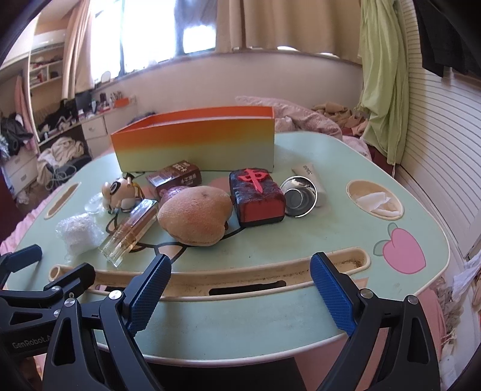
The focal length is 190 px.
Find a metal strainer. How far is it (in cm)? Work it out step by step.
Position in the image: (299, 197)
Edge pixels: (296, 175), (304, 216)
Size in the image = sqrt((304 - 296)**2 + (216 - 175)**2) = 42 px
Real size ~ 3.7 cm
Distance = focal length * real size / size in the image = 190 * 3.7 / 42 = 16.7 cm
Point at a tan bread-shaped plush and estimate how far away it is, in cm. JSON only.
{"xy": [195, 218], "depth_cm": 12.0}
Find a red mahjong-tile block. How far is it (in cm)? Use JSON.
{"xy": [258, 197], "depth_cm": 13.9}
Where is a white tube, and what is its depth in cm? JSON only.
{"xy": [319, 189], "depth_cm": 16.3}
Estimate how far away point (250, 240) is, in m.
0.14
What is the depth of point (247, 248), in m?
0.13
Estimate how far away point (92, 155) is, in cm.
125.6
